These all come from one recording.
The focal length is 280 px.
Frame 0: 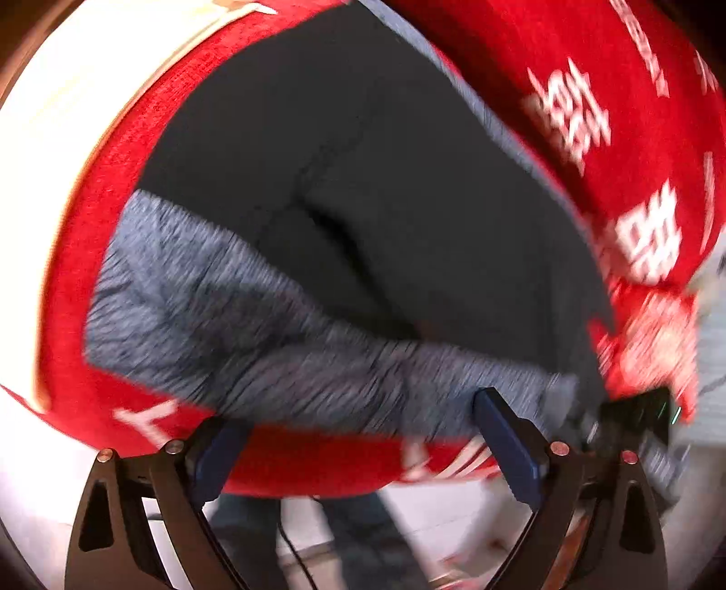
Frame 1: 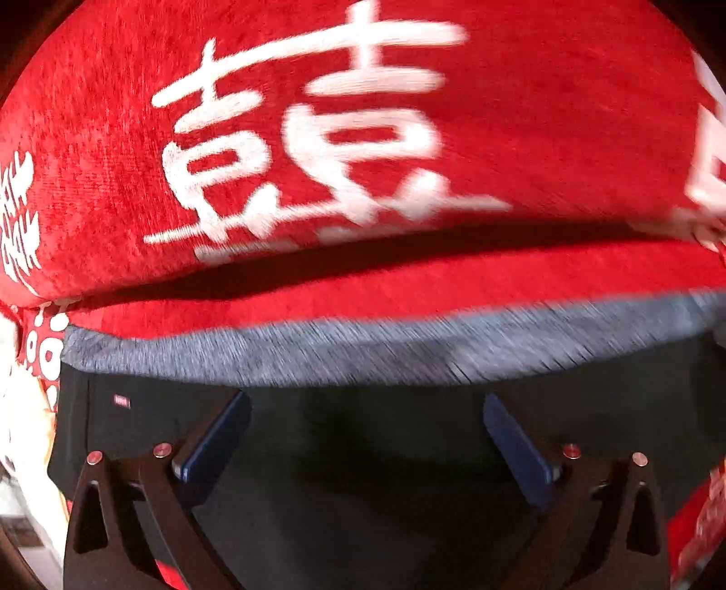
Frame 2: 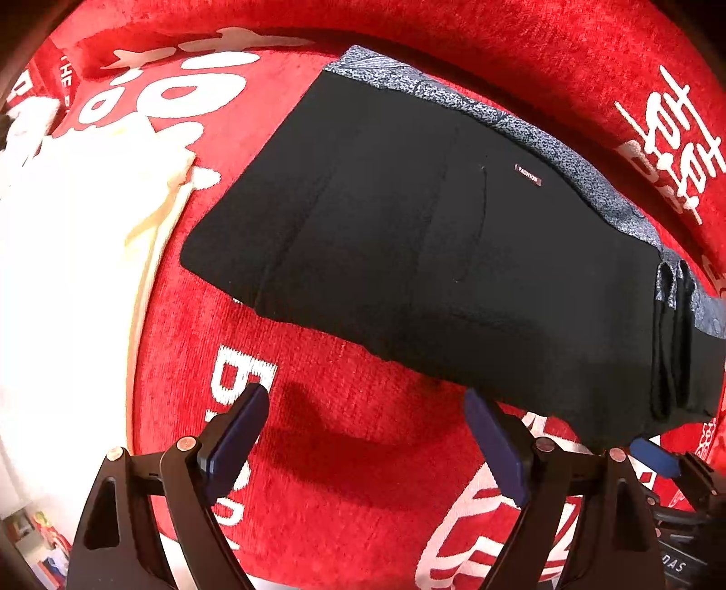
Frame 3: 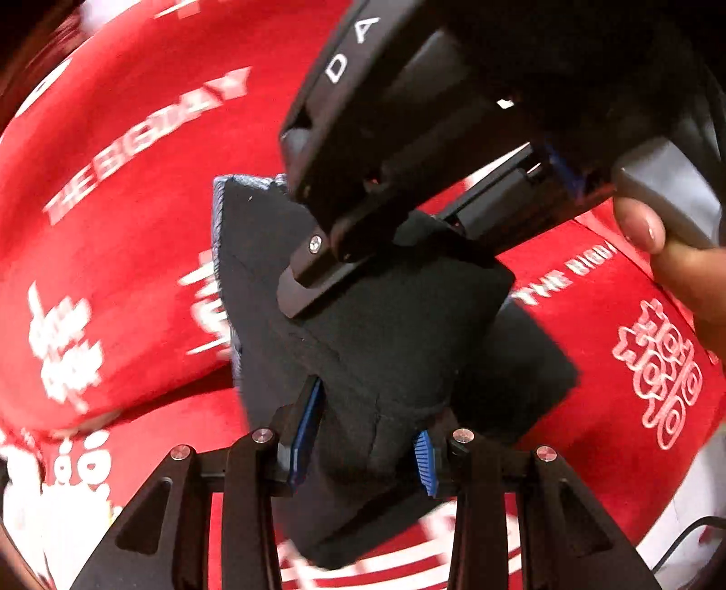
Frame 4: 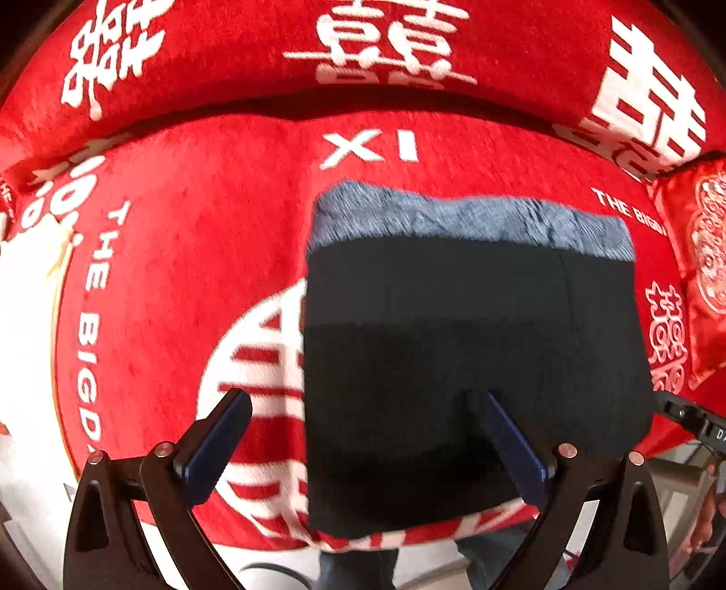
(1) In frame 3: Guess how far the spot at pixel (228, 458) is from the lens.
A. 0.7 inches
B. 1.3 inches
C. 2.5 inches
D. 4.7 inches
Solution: C
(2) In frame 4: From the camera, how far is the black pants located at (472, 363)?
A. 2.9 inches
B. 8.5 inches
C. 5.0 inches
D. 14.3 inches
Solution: C
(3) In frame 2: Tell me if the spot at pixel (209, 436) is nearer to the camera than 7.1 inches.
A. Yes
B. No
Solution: A
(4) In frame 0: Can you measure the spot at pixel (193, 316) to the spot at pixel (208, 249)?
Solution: 0.9 inches
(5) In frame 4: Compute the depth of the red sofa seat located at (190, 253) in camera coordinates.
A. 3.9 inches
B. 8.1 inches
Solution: B
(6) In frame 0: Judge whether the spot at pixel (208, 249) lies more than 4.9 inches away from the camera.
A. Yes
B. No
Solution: B
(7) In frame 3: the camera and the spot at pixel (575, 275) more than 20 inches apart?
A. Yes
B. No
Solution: B
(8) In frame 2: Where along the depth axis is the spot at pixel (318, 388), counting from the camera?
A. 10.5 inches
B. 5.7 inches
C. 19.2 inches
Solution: B
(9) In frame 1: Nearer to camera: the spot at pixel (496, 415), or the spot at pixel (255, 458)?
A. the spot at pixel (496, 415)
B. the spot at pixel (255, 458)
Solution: A
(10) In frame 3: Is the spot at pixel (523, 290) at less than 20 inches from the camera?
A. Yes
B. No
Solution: A
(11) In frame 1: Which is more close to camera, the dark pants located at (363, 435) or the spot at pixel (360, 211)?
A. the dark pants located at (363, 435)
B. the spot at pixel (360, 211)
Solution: B
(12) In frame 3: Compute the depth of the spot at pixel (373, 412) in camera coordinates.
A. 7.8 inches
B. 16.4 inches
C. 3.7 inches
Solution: C
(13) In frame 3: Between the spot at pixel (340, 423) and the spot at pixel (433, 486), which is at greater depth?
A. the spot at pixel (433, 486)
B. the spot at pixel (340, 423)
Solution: B
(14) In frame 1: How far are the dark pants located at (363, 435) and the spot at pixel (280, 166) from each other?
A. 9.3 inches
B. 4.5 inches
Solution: B
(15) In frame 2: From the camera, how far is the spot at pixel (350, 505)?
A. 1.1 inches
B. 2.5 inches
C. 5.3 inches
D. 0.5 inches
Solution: C
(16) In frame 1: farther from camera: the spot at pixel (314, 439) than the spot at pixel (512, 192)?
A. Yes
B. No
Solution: A
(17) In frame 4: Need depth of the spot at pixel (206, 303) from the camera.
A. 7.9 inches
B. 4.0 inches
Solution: A
